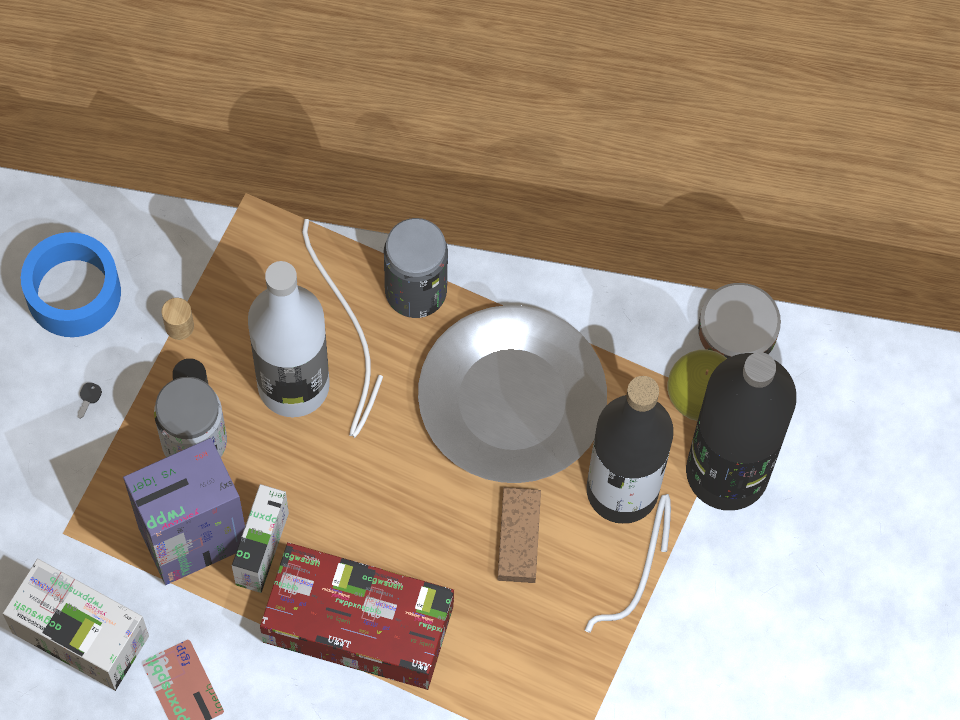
### Compute the depth of the bottle @ (740, 430) in camera coordinates. Use m.
2.83m

### From the camera's viewpoint, is the box @ (260, 538) closer in than pixel (170, 193)? (Y/N)
Y

### Camera distance of pixel (811, 219) (m)?
3.82m

### Depth of pixel (832, 511) from the viewer (m)?
3.05m

### Looking at this photo, what's the depth of pixel (169, 537) (m)?
2.87m

### How far back from the lens is pixel (876, 595) (m)?
3.02m

